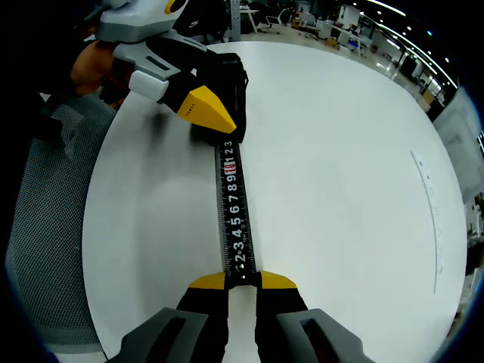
Q1. Report the depth value at the point at (344,80). Measure in centimeters. Tell me briefly.
A1. About 21.4 cm from the camera.

Q2. Can you tell how much farther the camera is from the point at (213,166) than from the point at (290,230) in centimeters? Tell me briefly.
A2. The gap is 2.1 cm.

Q3. distance the flat blade located at (231,204) and the point at (213,166)
Measure in centimeters. Tell me briefly.
A3. 5.1 cm or so.

Q4. From the camera's point of view, is the flat blade located at (231,204) or the point at (118,143) farther away? Tell me briefly.
A4. It would be the point at (118,143).

Q5. Checking: how far is the point at (314,252) from my camera right now in centimeters? Tell me briefly.
A5. Maybe 12.5 cm.

Q6. The point at (142,284): less than 6 cm from camera?
A6. nope

